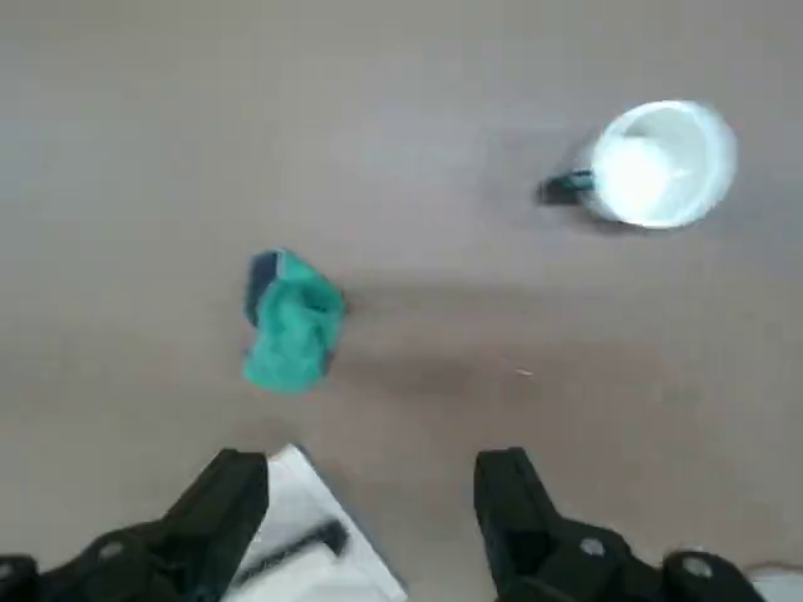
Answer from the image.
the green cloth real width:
3 in
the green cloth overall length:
5 in
